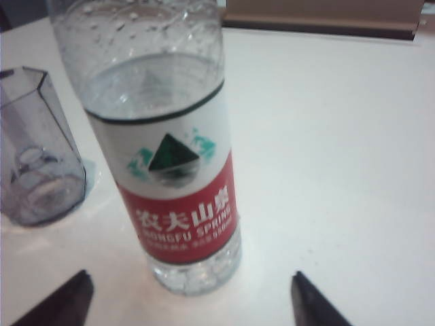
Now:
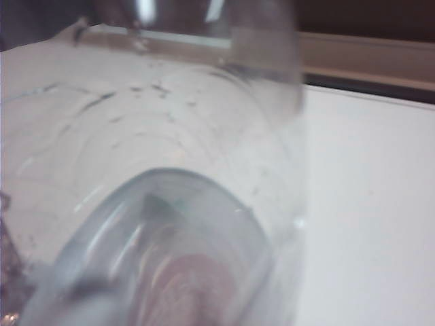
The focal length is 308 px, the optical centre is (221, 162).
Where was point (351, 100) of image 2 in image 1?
[325, 44]
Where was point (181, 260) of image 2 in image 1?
hidden
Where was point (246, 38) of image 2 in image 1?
out of view
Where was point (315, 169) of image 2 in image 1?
[287, 94]
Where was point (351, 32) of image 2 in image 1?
out of view
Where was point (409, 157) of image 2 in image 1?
[364, 80]
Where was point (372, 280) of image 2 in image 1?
[315, 153]
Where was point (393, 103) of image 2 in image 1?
[361, 44]
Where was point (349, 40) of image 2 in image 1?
out of view
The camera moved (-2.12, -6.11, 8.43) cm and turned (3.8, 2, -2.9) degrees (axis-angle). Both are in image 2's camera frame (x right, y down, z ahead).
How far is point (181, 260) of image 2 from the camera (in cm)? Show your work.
In image 1: hidden, so can't triangulate
Depth by eye ≈ 22.6 cm
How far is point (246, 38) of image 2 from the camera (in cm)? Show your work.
In image 1: out of view, so can't triangulate
Depth by eye ≈ 60.8 cm
